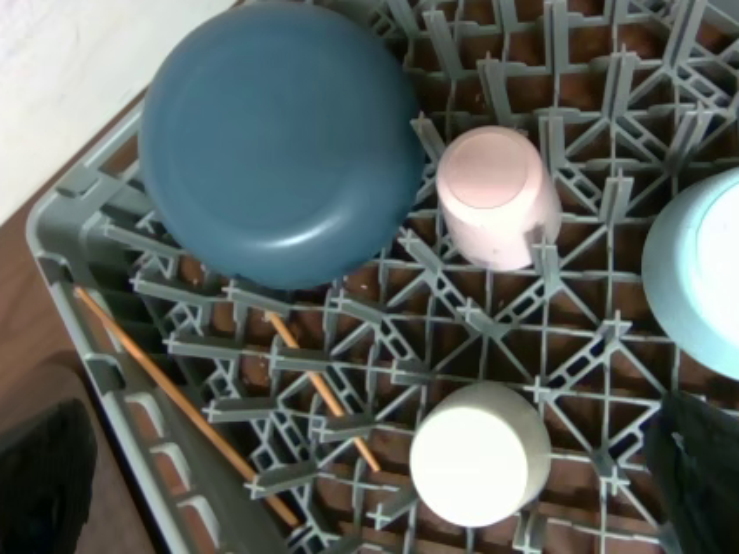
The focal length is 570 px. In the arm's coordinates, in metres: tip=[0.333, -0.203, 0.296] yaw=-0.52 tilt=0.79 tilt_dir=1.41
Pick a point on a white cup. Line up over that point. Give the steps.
White cup: pixel (481, 441)
Spot straight below the gripper: (500, 423)
Gap right in the picture ≈ -0.009 m
Gap up in the picture ≈ -0.008 m
Picture right, in the arm's axes = (cos(yaw), sin(yaw)) = (cos(-0.52), sin(-0.52)) = (0.868, -0.497)
Picture up, in the arm's axes = (-sin(yaw), cos(yaw)) = (0.497, 0.868)
Move = gap right * picture right + gap up * picture up = -0.009 * (0.868, -0.497) + (-0.008) * (0.497, 0.868) = (-0.012, -0.002) m
New position = tip + move = (0.333, -0.203) + (-0.012, -0.002) = (0.321, -0.205) m
Distance to move = sqrt((-0.012)^2 + (-0.002)^2) = 0.012 m
Lined up before the move (within 0.02 m)? 0.012 < 0.02, so yes
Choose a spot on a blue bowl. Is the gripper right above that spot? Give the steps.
Blue bowl: pixel (281, 150)
Spot straight below the gripper: (500, 423)
Gap right in the picture ≈ -0.122 m
Gap up in the picture ≈ 0.161 m
Picture right, in the arm's axes = (cos(yaw), sin(yaw)) = (cos(-0.52), sin(-0.52)) = (0.868, -0.497)
Picture up, in the arm's axes = (-sin(yaw), cos(yaw)) = (0.497, 0.868)
Move = gap right * picture right + gap up * picture up = -0.122 * (0.868, -0.497) + 0.161 * (0.497, 0.868) = (-0.026, 0.200) m
New position = tip + move = (0.333, -0.203) + (-0.026, 0.200) = (0.307, -0.003) m
Distance to move = sqrt((-0.026)^2 + 0.200^2) = 0.202 m
Lined up (within 0.02 m)? 0.202 >= 0.02, so no
